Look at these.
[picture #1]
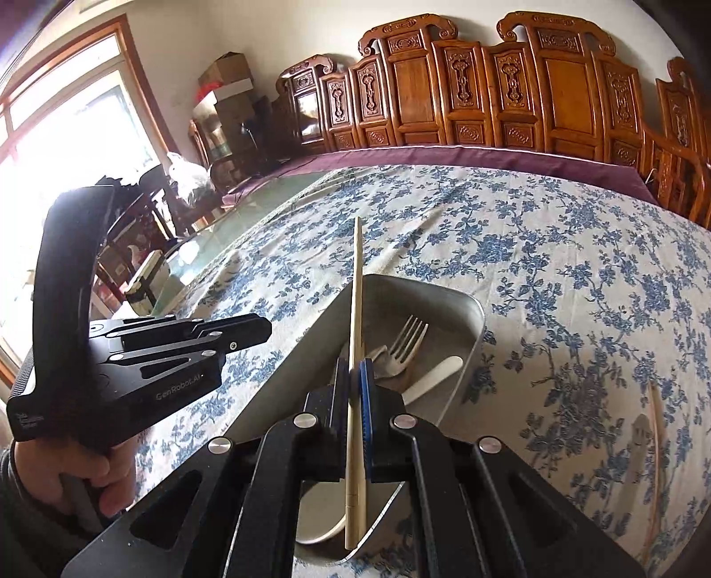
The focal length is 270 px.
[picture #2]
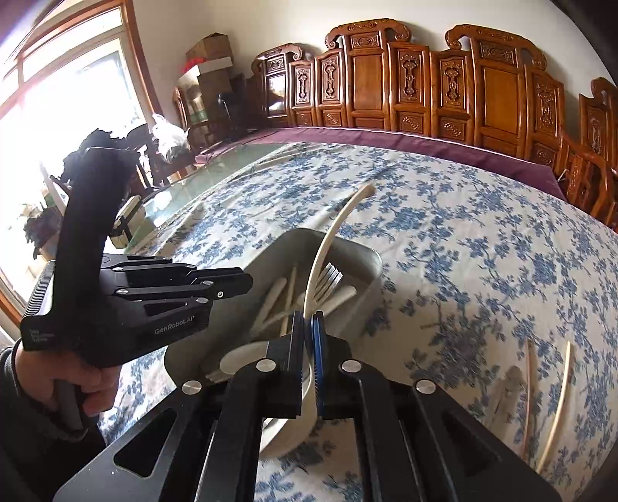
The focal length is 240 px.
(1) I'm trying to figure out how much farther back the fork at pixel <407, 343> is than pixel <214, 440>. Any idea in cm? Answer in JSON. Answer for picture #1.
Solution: {"answer_cm": 16.3}
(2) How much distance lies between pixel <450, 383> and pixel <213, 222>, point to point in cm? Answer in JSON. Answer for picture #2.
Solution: {"answer_cm": 45.7}
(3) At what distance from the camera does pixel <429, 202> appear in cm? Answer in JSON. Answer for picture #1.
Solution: {"answer_cm": 42.3}
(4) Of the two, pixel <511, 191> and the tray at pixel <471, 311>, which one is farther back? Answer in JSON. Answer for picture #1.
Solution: {"answer": "pixel <511, 191>"}
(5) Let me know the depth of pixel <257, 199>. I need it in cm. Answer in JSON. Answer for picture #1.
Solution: {"answer_cm": 74.0}
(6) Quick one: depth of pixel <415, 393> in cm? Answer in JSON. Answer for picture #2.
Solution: {"answer_cm": 6.3}
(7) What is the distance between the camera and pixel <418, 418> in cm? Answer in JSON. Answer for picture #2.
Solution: {"answer_cm": 5.5}
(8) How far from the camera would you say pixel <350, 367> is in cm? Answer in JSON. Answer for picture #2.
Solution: {"answer_cm": 7.8}
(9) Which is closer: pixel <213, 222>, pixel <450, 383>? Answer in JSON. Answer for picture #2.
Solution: {"answer": "pixel <450, 383>"}
